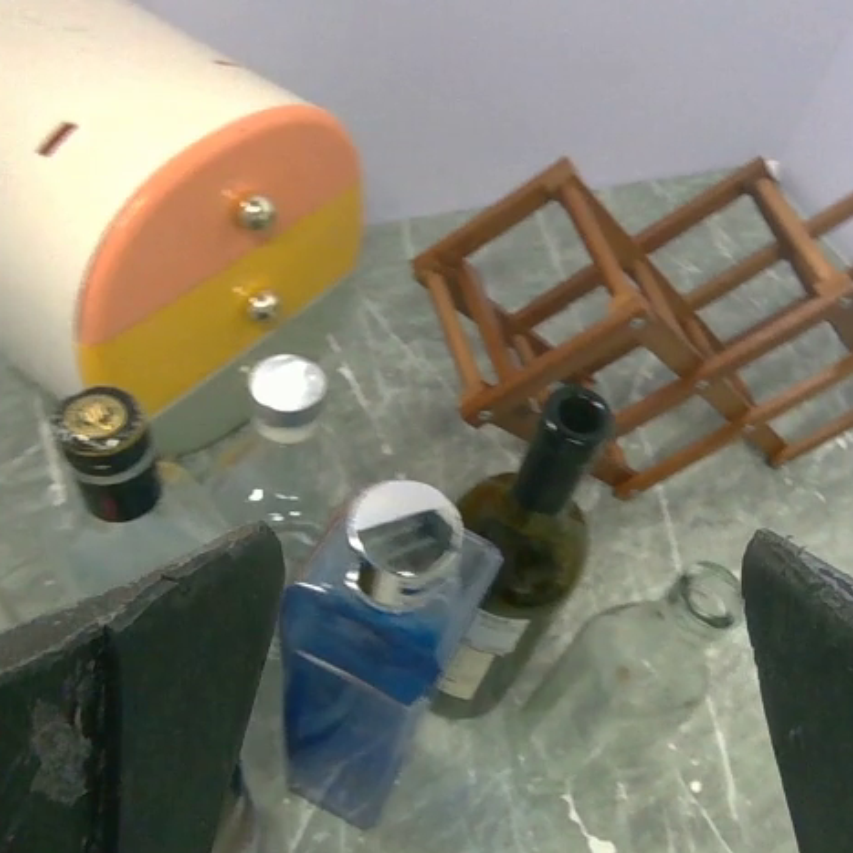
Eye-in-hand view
Question: Suppose the white label at pixel <481, 662> and the silver cap at pixel <404, 519> were aligned directly in front of the lens, one behind the other. Which would be hidden, the white label at pixel <481, 662> or the silver cap at pixel <404, 519>?
Answer: the white label

Question: Adding atmospheric haze in post, where far objects fade toward gray, which of the bottle at pixel <517, 506> or the silver cap at pixel <404, 519> would keep more of its original color?
Answer: the silver cap

